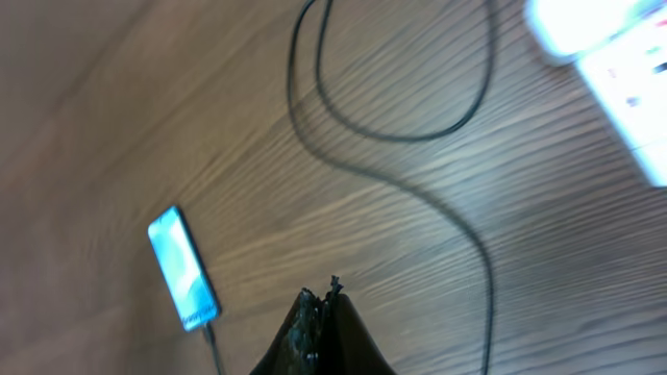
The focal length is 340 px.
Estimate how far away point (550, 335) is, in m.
0.27
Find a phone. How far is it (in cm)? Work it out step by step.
Pixel: (195, 301)
Opposite edges: (160, 216), (204, 323)
Size in the image = √((204 - 160)² + (323 - 216)²) = 116 px
Real size ≈ 15.7 cm
Depth = focal length · real size / size in the image = 340 · 15.7 / 116 = 46.0 cm
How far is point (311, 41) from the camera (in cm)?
35.7
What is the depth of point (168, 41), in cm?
46.3
